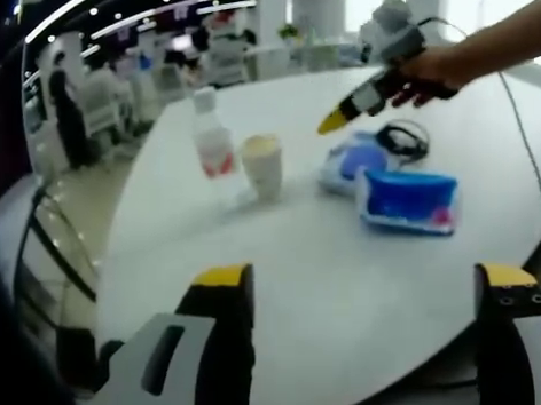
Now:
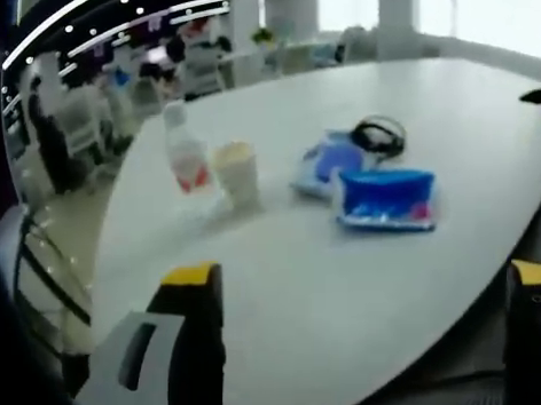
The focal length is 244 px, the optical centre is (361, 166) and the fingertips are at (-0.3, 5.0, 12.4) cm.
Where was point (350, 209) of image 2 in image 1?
[373, 208]
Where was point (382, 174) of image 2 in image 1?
[407, 176]
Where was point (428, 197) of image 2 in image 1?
[449, 202]
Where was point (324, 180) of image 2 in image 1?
[349, 178]
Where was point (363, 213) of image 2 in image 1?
[386, 213]
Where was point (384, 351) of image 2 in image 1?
[394, 352]
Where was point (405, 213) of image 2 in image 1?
[426, 216]
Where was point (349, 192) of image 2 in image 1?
[373, 191]
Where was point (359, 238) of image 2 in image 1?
[380, 237]
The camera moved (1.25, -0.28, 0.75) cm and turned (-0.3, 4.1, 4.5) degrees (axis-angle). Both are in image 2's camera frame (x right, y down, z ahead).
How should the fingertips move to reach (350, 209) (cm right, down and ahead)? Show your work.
Same point in image 1: (373, 208)
Lens distortion: small
With the camera's turn undone = (373, 208) rotated by (0.3, -4.1, -4.5) degrees = (359, 206)
Parallax in x = 359 − 350 = 9 px, too small to triangulate
Depth by eye ≈ 30.1 cm
Right of the camera = (x − centre x) × depth ÷ focal length = (350 − 361) × 30.1 ÷ 244 = -1.4 cm
Down from the camera = (y − centre y) × depth ÷ focal length = (209 − 166) × 30.1 ÷ 244 = 5.3 cm
From the fingertips = (right, down, depth) − fingertips = (-1.4, 5.3, 30.1) − (-0.3, 5.0, 12.4) = (-1.1, 0.3, 17.7) cm
Between the fingers? no
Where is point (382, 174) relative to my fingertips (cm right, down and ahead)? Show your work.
Same point in image 1: (407, 176)
Lens distortion: small
With the camera's turn undone = (407, 176) rotated by (0.3, -4.1, -4.5) degrees = (390, 172)
Parallax in x = 390 − 382 = 8 px, too small to triangulate
Depth by eye ≈ 32.9 cm
Right of the camera = (x − centre x) × depth ÷ focal length = (382 − 361) × 32.9 ÷ 244 = 2.8 cm
Down from the camera = (y − centre y) × depth ÷ focal length = (174 − 166) × 32.9 ÷ 244 = 1.1 cm
From the fingertips = (right, down, depth) − fingertips = (2.8, 1.1, 32.9) − (-0.3, 5.0, 12.4) = (3.1, -3.9, 20.5) cm
Between the fingers? no
